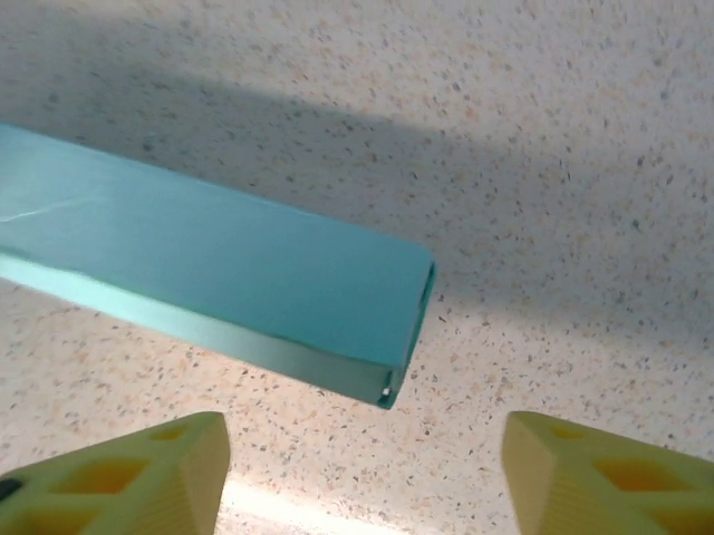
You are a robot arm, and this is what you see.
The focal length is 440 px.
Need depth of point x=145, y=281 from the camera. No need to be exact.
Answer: 12 centimeters
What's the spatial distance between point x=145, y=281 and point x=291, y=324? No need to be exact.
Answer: 4 centimeters
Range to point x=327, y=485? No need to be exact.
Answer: 21 centimeters
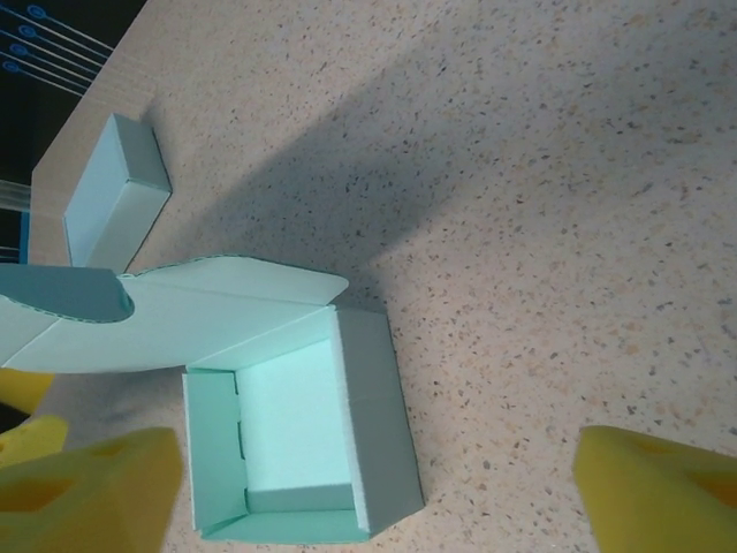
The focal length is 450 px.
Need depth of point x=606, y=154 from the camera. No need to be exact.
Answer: 19 centimeters
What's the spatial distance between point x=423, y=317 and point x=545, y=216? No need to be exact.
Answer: 8 centimeters
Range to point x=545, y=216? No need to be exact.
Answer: 20 centimeters
